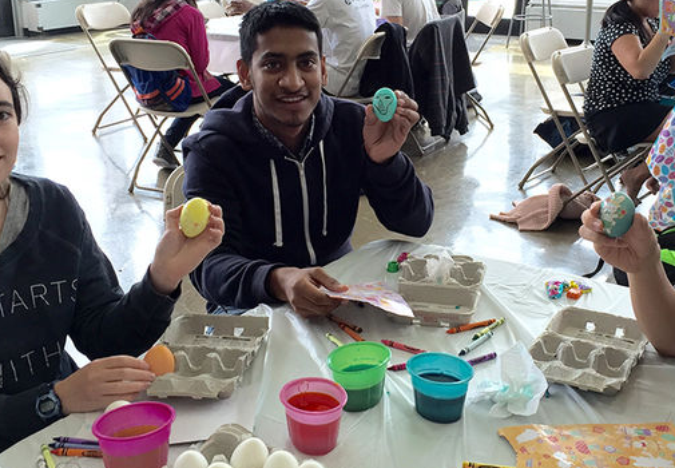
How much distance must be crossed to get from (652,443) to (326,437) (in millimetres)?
471

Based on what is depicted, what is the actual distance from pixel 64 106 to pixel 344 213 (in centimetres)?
540

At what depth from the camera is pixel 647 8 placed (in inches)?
150

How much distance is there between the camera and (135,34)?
4.95 meters

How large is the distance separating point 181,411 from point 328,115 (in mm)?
977

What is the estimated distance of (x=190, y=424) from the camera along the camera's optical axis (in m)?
1.21

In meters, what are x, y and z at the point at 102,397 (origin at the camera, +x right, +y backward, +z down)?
(-0.35, -1.23, 0.24)

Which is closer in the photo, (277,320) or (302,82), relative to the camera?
(277,320)

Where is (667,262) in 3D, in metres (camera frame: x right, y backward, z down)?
(0.85, -1.99, 0.07)

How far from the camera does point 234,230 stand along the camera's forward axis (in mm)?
1899

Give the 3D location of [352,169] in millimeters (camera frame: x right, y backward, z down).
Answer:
(39, -2038, -166)

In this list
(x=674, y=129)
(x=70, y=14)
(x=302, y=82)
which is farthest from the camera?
(x=70, y=14)

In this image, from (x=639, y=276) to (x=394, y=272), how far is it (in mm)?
556

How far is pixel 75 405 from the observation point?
1.23 m

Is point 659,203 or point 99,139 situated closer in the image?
point 659,203

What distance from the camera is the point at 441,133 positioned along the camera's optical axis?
5.57m

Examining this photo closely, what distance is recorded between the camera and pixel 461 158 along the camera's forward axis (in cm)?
545

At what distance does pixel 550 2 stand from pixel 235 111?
8.58 meters

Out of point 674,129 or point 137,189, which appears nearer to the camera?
point 674,129

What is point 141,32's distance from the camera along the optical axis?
4.93 metres

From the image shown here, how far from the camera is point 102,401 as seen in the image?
1.23 meters

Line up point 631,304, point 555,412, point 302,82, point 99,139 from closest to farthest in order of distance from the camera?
point 555,412
point 631,304
point 302,82
point 99,139

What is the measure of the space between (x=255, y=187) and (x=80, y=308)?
539 millimetres
